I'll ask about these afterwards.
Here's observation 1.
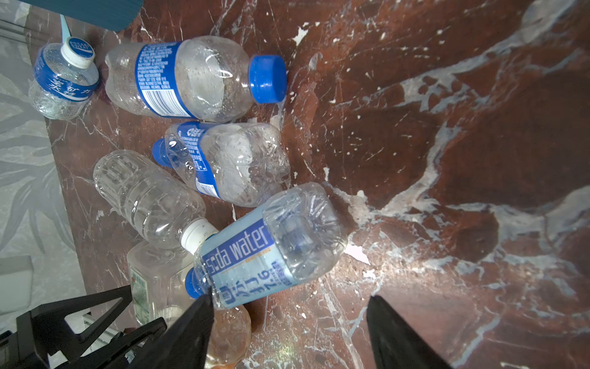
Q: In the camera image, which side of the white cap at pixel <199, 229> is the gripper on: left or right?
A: Right.
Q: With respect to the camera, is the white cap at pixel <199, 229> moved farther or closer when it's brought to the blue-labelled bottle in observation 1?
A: Closer.
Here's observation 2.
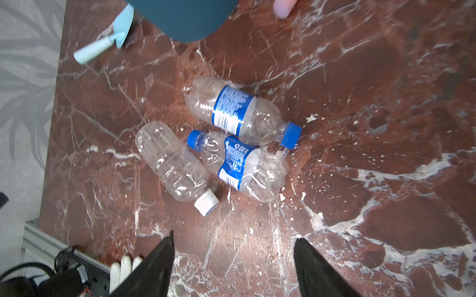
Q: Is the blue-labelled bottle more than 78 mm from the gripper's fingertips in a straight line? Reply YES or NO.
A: YES.
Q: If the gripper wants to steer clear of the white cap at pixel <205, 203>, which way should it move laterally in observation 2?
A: Right.
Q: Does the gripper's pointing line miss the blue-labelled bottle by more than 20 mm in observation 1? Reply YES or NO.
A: NO.
